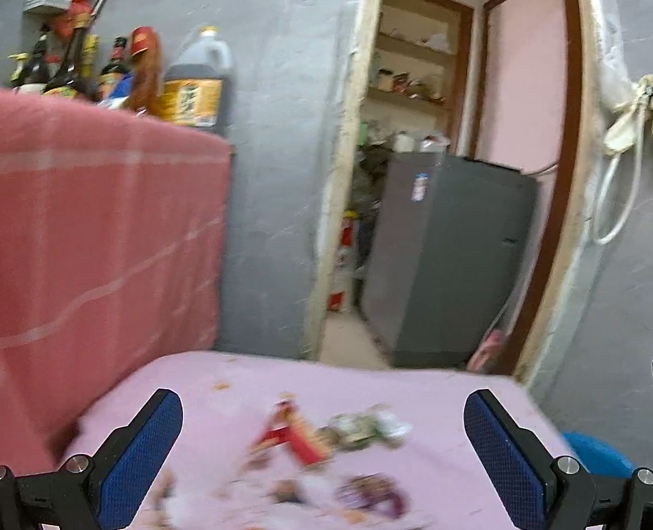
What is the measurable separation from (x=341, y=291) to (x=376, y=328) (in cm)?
33.3

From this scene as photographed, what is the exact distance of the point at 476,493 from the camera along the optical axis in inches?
7.56

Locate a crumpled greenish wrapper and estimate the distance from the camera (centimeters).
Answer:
(365,428), 25.0 centimeters

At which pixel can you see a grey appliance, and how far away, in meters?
(449, 262), 1.166 meters

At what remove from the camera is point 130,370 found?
0.998ft

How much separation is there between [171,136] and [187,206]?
121 millimetres

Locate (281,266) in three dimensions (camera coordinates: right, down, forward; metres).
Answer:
(-0.098, 0.003, 0.734)

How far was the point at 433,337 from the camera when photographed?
1259mm

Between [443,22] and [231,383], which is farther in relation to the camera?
[443,22]

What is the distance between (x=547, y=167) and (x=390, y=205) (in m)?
0.709

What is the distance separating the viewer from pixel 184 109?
537 millimetres

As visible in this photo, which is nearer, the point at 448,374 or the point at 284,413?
the point at 284,413

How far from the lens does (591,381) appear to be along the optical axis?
2.376ft

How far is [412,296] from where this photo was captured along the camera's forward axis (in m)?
1.191

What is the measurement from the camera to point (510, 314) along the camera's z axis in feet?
3.871

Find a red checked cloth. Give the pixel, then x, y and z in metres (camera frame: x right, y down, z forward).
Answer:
(46, 257), at (-0.163, -0.009, 0.144)

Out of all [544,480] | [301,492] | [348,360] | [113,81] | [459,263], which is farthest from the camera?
[348,360]

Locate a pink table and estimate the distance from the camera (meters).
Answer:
(427,398), 0.318 meters

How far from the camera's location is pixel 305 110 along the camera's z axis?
25.35 inches

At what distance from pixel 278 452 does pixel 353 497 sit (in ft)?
0.218

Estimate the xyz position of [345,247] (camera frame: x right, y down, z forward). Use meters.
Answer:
(0.093, -0.086, 1.675)

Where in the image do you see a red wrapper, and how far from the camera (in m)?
[288,431], 0.217 m
